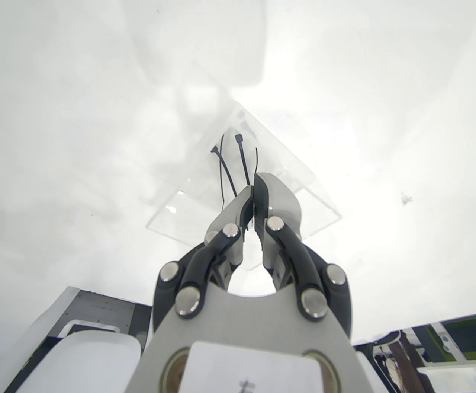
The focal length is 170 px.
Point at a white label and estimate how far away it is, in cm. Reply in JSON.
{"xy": [215, 367], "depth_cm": 4.3}
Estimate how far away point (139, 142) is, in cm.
11.7
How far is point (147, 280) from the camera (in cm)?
23.8
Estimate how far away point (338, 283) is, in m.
0.067
